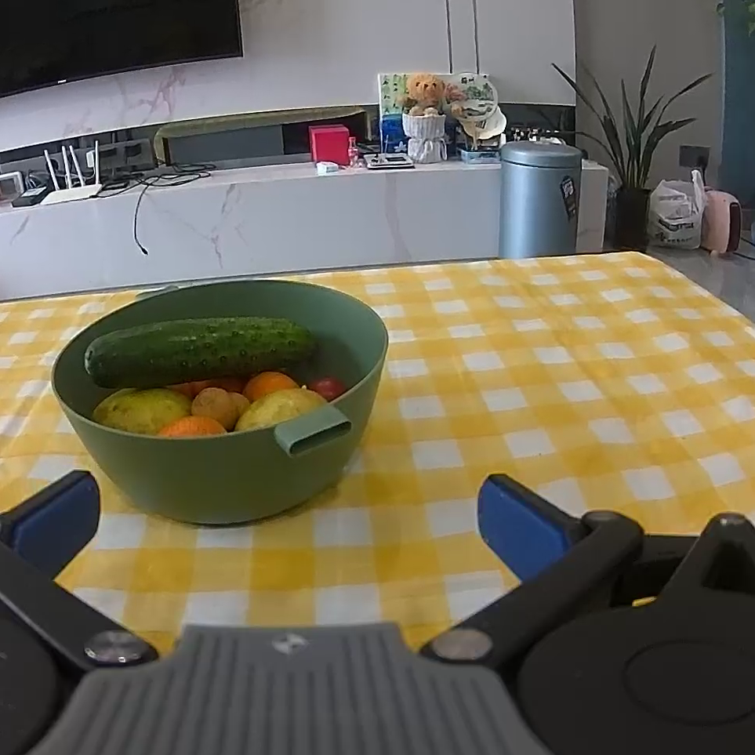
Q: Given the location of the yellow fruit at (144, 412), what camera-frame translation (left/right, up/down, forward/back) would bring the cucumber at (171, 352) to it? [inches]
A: 0.5 left, 1.3 down and 0.4 back
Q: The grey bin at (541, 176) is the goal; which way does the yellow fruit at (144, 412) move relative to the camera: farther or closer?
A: farther
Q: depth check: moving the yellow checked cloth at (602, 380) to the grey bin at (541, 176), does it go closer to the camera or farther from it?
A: farther
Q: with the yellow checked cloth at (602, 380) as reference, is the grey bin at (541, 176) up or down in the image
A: up
